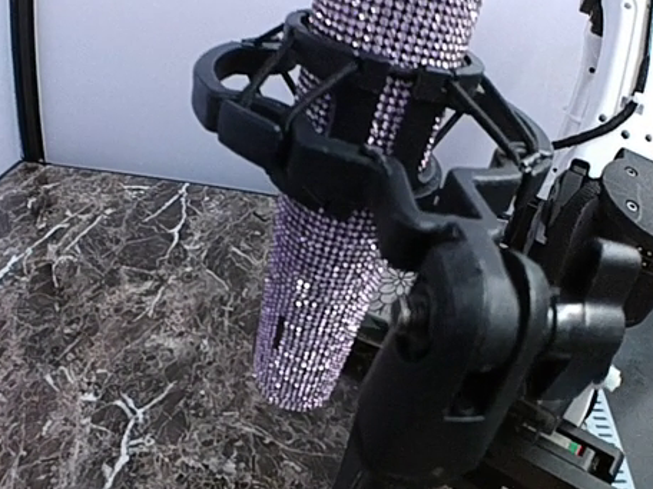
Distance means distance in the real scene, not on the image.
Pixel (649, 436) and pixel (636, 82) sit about 36.8 cm from each other.
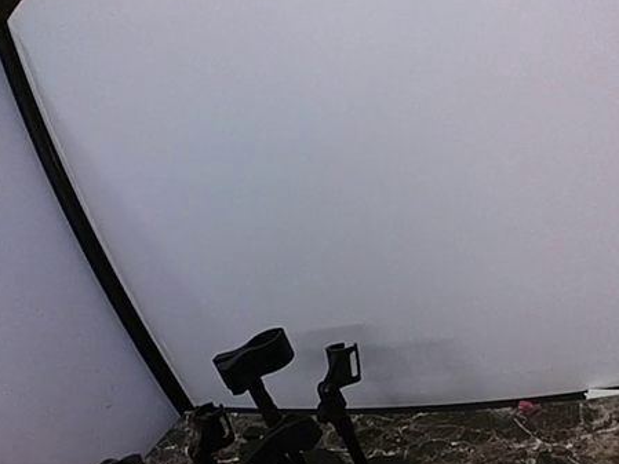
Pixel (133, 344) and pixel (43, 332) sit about 21.6 cm from each other.
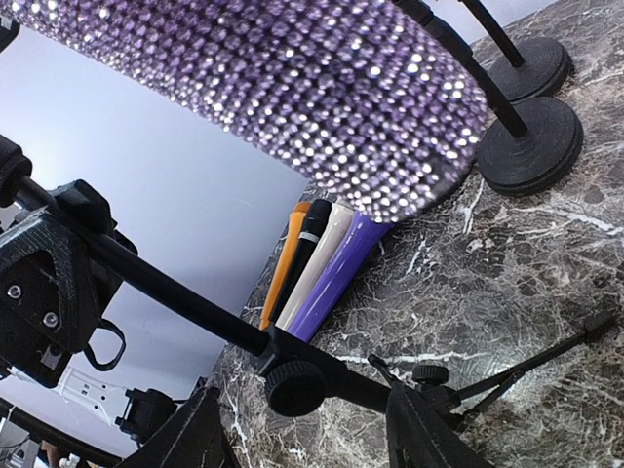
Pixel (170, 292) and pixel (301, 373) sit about 5.4 cm from each other.
